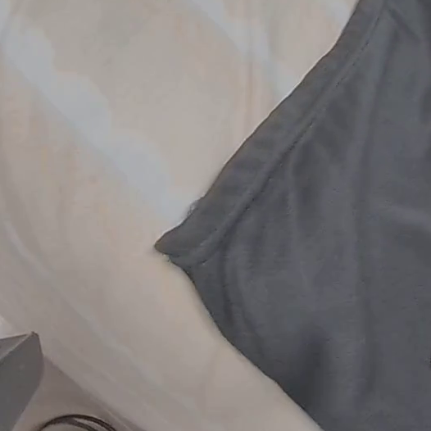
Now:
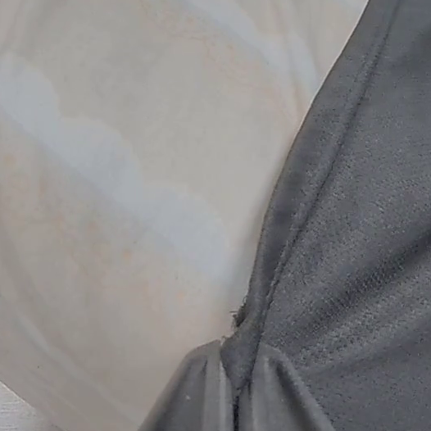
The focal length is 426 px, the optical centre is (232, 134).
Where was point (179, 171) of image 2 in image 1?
[140, 123]
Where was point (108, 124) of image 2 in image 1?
[90, 79]
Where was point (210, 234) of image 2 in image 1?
[157, 174]
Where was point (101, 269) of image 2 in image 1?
[71, 190]
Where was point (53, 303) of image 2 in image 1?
[32, 212]
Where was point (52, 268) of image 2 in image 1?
[34, 185]
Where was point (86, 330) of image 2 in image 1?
[55, 236]
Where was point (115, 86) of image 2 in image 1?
[100, 50]
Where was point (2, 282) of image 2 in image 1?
out of view
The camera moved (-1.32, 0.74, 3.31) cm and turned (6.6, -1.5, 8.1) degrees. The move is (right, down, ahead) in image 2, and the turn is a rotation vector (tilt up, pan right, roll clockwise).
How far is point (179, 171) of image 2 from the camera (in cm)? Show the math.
Same point in image 1: (140, 123)
Lens distortion: small
With the camera's turn undone = (140, 123) rotated by (-6.6, 1.5, -8.1) degrees = (154, 184)
Shift in x = 154 - 179 = -25 px
Pixels from centre = 154 - 232 = -78 px
Depth = (focal length · move right - pixels from centre · move ahead) / shift = (426 · (-1.32) - (-78) · 3.31) / (-25) = (-562.32 - (-258.18)) / (-25) = -304.14 / (-25) = 12.2 cm
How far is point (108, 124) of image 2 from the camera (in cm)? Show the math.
Same point in image 1: (90, 79)
Lens distortion: too large to triangulate
Depth by eye ≈ 11.4 cm
